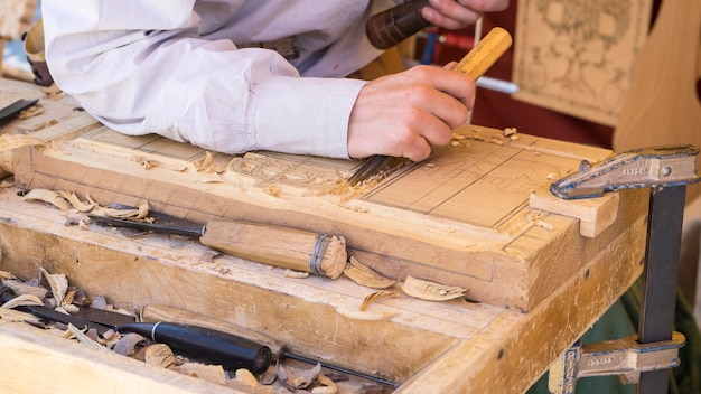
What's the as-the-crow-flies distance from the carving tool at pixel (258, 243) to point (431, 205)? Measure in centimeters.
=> 15.6 cm
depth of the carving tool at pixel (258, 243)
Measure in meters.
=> 1.262 m
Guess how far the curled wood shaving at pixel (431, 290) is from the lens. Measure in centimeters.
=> 121.3 cm
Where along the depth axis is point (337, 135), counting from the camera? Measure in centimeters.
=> 137.3 cm
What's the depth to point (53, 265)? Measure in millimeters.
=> 1322 mm
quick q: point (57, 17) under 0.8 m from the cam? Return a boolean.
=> False
